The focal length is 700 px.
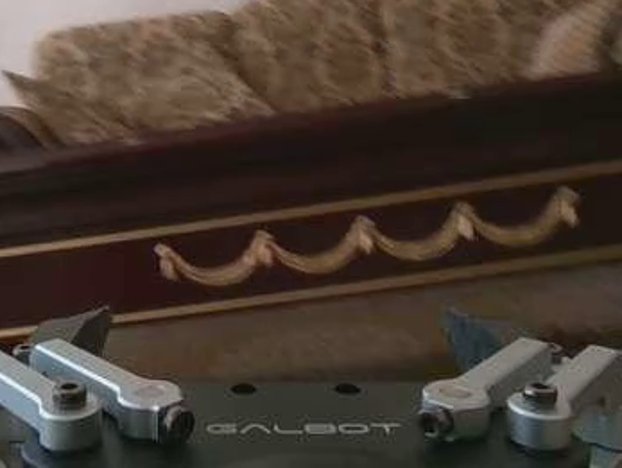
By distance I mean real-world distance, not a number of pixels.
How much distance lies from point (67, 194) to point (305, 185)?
10.13 inches

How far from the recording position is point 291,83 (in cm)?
245.4

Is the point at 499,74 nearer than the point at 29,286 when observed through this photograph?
No

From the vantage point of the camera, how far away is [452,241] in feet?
2.552

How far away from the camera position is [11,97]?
272.1 cm

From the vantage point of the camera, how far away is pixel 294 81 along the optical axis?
8.055ft

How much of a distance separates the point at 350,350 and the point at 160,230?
0.851 m

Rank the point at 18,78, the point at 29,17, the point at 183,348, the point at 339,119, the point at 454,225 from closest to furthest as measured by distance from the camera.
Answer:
the point at 339,119 < the point at 454,225 < the point at 183,348 < the point at 18,78 < the point at 29,17

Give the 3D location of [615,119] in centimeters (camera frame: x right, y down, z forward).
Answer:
(31.6, -12.1, 75.1)

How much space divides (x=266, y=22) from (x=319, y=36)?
7.97 inches

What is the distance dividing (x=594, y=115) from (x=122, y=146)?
0.488 meters

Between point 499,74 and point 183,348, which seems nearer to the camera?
point 183,348

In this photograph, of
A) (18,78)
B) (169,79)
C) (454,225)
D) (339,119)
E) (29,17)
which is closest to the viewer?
(339,119)

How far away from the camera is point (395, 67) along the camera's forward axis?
2477 mm

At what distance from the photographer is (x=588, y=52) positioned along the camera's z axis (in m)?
2.021

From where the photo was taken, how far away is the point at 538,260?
0.785 metres

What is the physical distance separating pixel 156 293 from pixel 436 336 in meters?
0.900

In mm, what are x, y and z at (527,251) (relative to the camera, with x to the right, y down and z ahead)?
(232, 18, 785)

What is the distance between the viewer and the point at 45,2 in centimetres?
268.1

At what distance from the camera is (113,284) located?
2.513ft

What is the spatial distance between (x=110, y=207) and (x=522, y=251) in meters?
0.448

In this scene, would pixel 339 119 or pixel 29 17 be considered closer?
pixel 339 119

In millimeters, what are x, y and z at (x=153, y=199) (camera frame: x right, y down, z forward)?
(-171, -37, 748)
